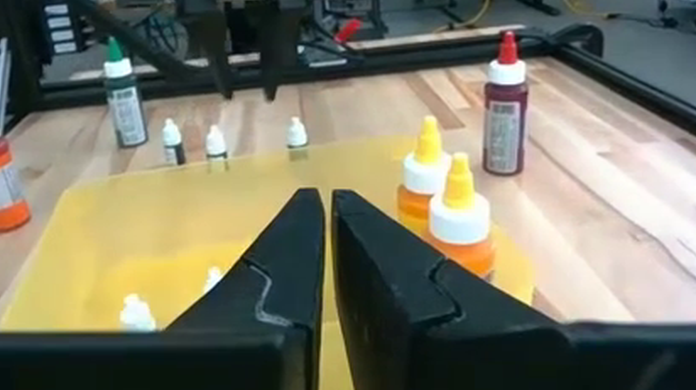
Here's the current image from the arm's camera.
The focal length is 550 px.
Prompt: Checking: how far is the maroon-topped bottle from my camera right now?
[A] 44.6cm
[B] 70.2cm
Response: A

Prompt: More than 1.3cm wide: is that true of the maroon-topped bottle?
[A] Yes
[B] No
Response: A

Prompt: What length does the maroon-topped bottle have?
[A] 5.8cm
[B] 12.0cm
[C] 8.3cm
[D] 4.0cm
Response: B

